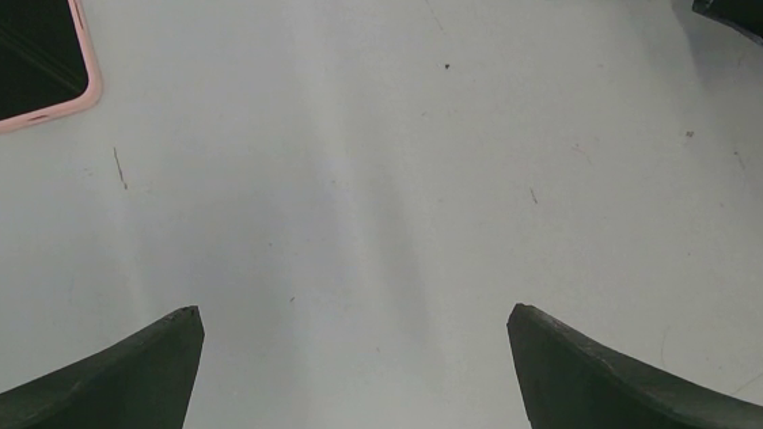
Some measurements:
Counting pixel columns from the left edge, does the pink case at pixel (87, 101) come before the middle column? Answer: Yes
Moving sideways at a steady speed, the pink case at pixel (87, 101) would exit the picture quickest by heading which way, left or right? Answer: Left
